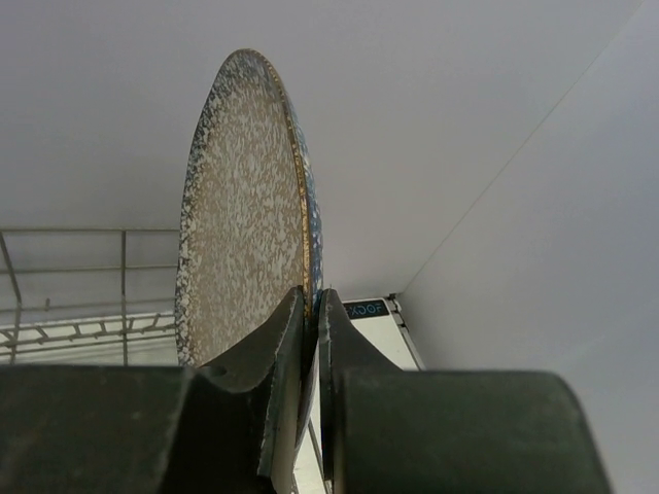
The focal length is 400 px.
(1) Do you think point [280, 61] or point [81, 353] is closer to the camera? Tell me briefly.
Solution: I'd say point [280, 61].
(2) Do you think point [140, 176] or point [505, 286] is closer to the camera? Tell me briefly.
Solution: I'd say point [140, 176].
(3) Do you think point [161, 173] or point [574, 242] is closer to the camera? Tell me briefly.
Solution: I'd say point [161, 173].
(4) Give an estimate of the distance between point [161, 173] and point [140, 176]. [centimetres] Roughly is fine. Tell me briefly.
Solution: 2 cm
